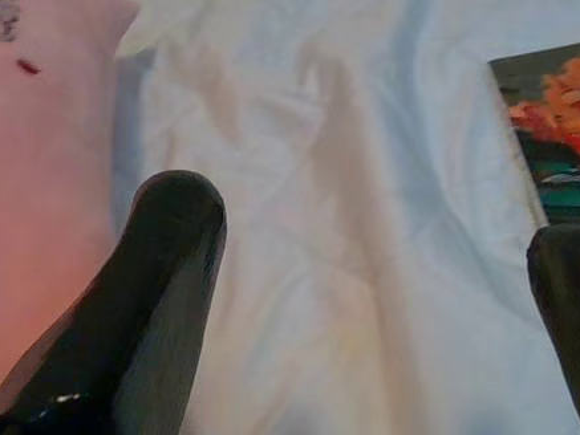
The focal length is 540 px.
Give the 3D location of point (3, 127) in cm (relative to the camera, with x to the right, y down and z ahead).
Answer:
(-11.4, -3.6, 22.3)

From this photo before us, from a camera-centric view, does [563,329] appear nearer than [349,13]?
Yes

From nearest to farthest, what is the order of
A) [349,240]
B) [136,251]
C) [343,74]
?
[136,251] < [349,240] < [343,74]

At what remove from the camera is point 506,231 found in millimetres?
272

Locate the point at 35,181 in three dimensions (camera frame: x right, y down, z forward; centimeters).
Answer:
(-9.9, -1.4, 21.7)

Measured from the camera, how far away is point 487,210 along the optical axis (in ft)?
0.927

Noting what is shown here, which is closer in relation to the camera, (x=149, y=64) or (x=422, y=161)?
(x=422, y=161)

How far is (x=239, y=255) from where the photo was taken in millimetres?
295

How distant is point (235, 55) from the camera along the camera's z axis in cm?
40.8

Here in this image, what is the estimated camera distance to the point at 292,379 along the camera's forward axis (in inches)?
9.82

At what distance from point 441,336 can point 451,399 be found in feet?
0.094

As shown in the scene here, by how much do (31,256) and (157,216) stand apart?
0.131 meters

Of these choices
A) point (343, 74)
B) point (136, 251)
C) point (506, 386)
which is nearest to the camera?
point (136, 251)

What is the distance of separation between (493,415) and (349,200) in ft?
0.434

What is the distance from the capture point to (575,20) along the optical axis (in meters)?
0.364

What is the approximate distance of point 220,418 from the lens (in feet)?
0.806

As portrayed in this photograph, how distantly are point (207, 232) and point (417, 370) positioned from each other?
178 millimetres

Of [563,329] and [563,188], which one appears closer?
[563,329]

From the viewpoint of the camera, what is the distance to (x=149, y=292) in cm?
6.9

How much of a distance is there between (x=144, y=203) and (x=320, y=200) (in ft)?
0.723

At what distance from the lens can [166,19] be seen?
1.500 ft

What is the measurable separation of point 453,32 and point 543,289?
13.00 inches

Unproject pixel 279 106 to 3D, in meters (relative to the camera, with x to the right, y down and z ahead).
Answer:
(-0.007, -0.074, 0.363)
